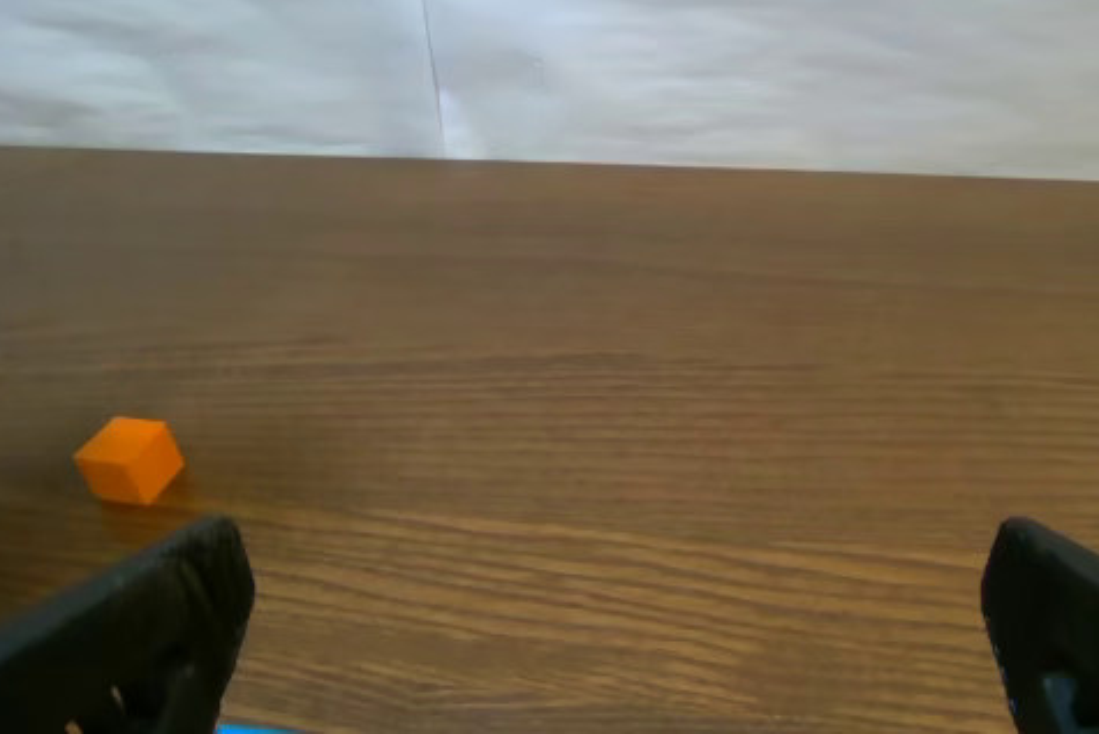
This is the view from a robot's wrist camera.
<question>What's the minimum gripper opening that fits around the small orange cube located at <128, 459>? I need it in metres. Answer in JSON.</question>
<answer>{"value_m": 0.041}</answer>
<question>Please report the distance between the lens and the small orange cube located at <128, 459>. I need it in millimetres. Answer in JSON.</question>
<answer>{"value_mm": 322}</answer>
